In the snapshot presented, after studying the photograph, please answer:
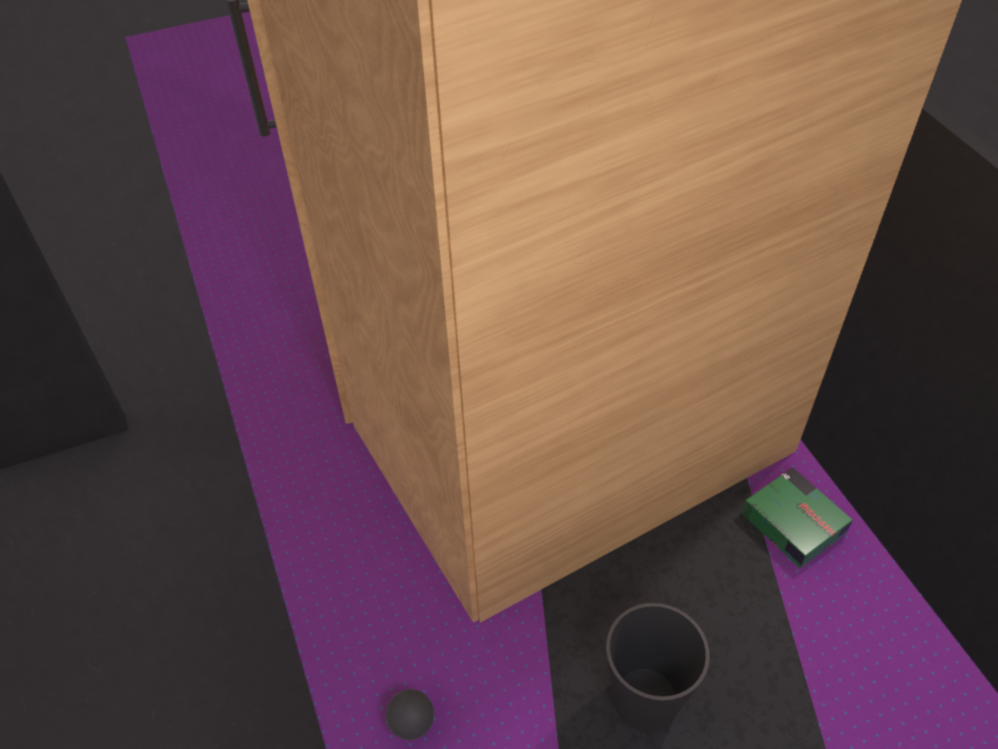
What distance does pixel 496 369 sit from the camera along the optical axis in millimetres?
655

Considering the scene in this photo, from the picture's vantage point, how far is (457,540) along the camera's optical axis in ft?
2.720

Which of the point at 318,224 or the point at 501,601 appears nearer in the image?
the point at 318,224

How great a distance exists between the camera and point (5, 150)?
2699 millimetres

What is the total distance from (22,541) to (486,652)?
132.5 cm

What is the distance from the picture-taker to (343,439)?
1.066 metres

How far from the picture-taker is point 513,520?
0.813 m

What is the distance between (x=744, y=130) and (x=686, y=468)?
396 mm

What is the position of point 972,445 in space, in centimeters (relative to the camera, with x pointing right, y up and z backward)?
(60.7, -9.1, -120.6)

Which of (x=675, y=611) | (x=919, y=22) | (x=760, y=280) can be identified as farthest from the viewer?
(x=675, y=611)

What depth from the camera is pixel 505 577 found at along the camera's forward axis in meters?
0.878

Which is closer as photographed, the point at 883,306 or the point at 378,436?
the point at 378,436

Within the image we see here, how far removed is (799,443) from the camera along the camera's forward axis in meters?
1.049

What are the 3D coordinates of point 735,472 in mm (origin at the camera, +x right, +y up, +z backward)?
(250, -103, -995)

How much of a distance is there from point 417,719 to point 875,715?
1.352ft

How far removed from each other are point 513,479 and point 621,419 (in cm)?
10.6

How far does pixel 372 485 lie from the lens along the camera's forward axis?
3.360ft

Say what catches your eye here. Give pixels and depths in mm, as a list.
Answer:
- cup (654,663): 869 mm
